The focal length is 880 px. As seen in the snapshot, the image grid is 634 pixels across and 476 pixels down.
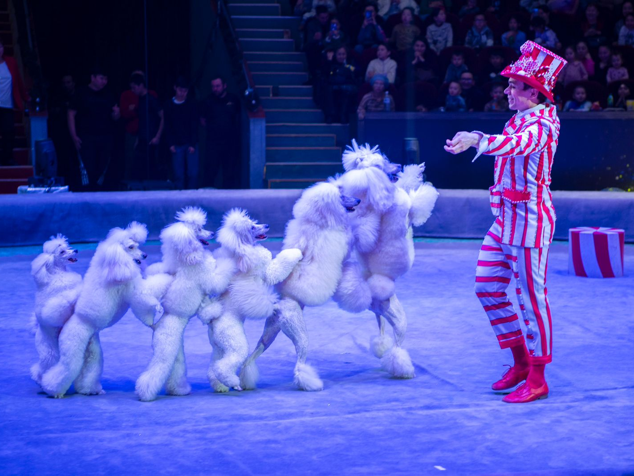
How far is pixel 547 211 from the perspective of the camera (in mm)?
4514

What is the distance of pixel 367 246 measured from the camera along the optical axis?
5013mm

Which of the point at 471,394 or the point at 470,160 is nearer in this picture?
the point at 471,394

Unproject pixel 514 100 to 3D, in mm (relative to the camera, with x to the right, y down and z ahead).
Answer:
(1047, -727, 4636)

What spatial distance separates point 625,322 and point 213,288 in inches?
133

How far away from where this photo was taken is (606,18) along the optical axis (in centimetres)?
1526

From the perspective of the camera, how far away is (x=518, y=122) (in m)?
4.56

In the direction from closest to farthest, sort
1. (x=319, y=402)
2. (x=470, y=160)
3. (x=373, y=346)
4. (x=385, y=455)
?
(x=385, y=455), (x=319, y=402), (x=373, y=346), (x=470, y=160)

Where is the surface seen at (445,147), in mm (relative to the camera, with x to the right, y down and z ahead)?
(650, -456, 4436)

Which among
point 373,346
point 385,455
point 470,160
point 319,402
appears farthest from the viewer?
point 470,160

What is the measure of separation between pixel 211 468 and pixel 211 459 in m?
0.10

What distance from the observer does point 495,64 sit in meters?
14.0

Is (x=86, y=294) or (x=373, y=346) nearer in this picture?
(x=86, y=294)

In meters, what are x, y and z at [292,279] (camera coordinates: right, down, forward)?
(-0.13, 0.23, 4.84)

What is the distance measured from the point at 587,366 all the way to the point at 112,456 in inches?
115

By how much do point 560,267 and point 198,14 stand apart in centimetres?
1015

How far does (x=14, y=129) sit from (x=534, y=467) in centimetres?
1154

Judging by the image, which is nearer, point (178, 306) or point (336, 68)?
point (178, 306)

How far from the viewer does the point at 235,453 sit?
3.76 metres

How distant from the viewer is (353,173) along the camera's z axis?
4.99 m

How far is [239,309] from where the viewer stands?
4.69 metres

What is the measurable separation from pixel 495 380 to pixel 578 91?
9134 mm

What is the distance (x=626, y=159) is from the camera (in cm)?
1283
